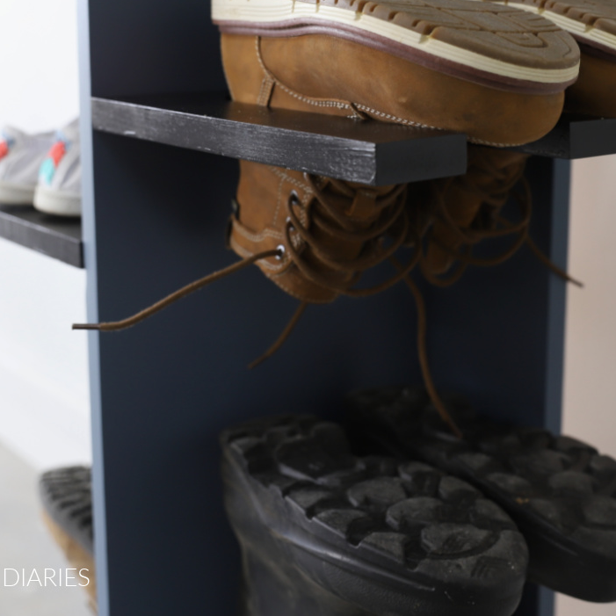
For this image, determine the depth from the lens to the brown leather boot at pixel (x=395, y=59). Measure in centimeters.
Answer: Approx. 88.7 cm
